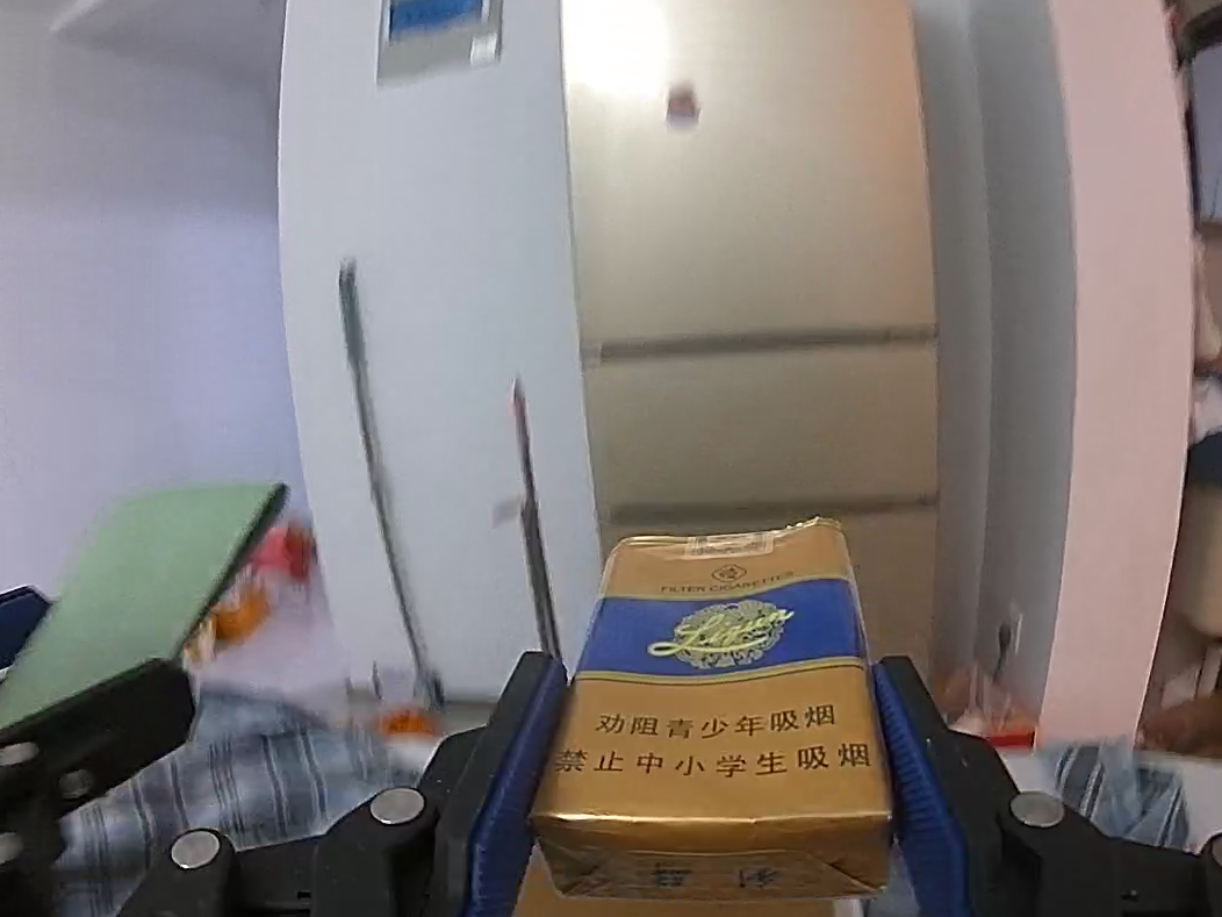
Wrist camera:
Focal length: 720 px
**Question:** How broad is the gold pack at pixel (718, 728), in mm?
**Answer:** Approx. 48 millimeters

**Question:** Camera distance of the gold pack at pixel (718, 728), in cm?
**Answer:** Approx. 10.3 centimeters

